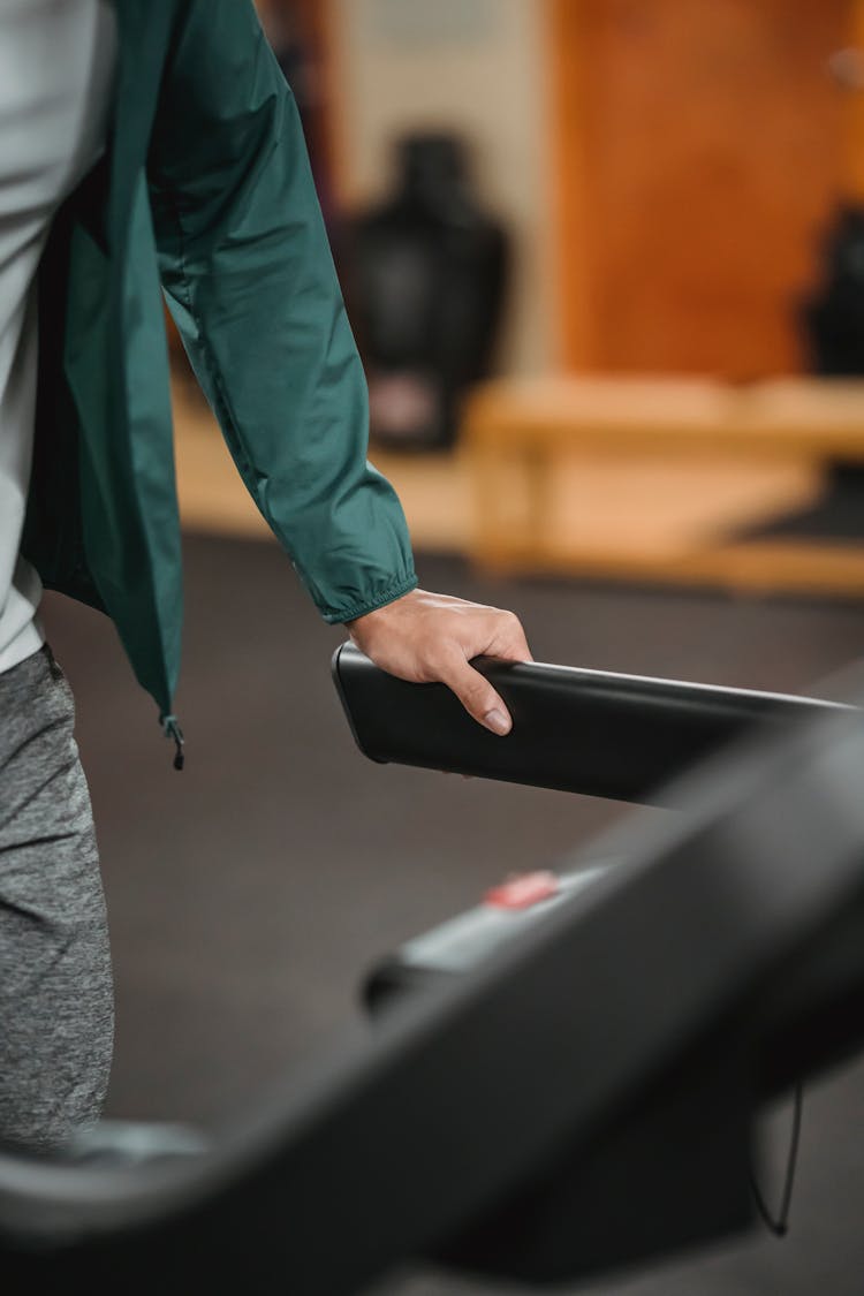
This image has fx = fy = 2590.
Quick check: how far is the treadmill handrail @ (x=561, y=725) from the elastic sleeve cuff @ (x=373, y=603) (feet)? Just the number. 0.5
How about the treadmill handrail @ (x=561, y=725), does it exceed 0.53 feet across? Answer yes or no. No
